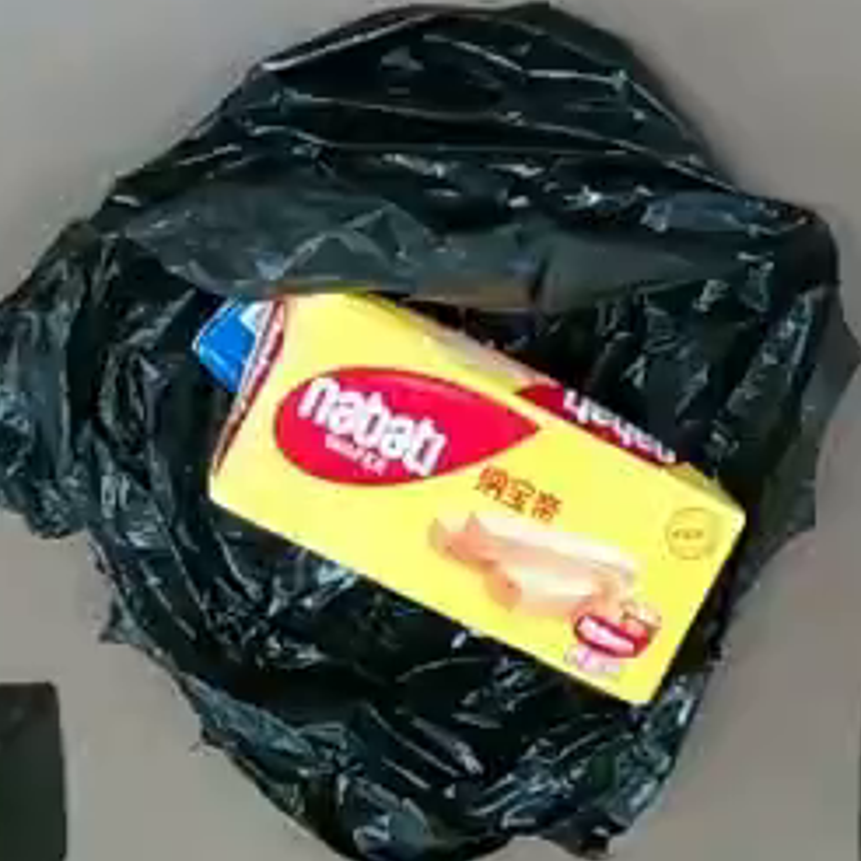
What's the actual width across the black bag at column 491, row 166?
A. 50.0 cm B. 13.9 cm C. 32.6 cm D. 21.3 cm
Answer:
C. 32.6 cm
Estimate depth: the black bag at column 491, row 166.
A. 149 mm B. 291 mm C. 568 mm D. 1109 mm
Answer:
C. 568 mm
